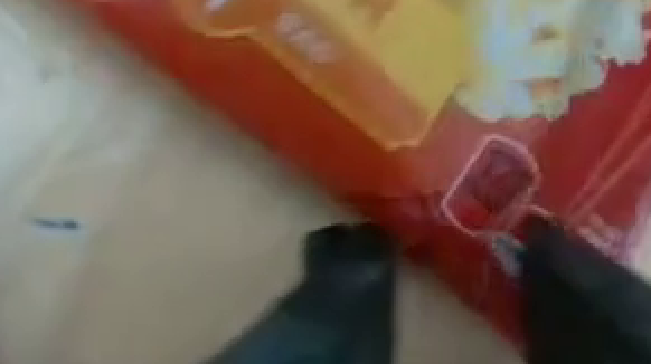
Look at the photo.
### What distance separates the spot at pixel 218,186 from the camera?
Around 9.5 centimetres.

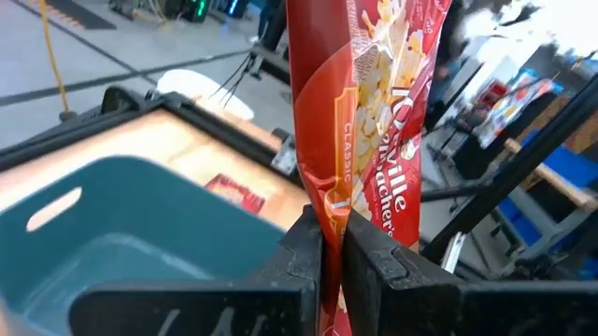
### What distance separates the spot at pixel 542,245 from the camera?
Around 232.4 centimetres.

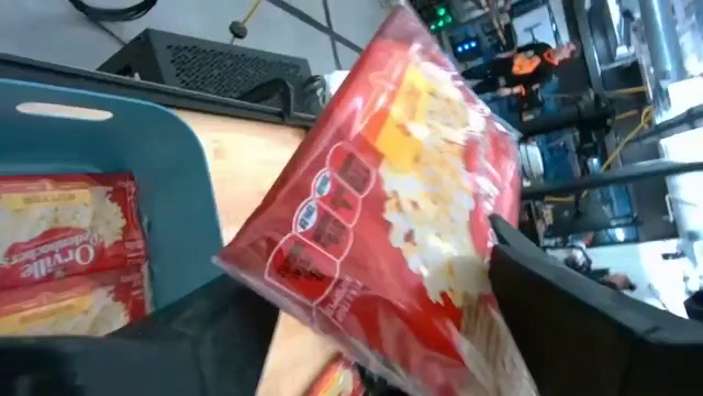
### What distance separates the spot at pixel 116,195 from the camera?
Around 35.2 centimetres.

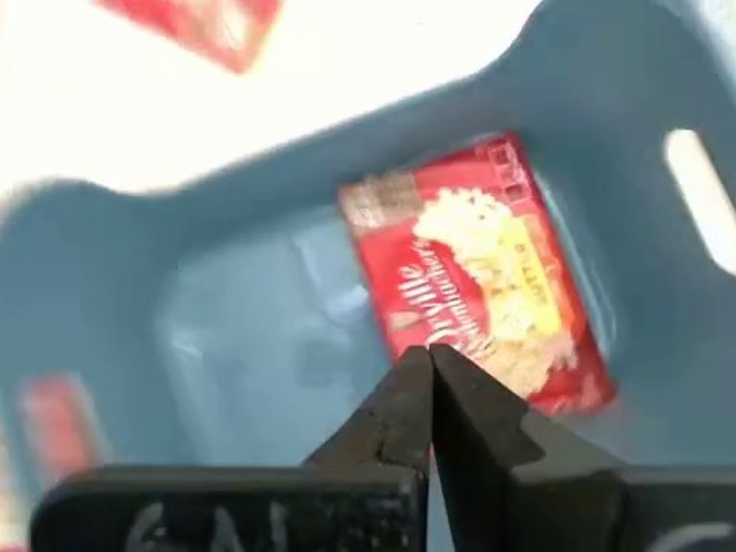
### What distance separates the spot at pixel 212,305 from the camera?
Around 28.0 centimetres.

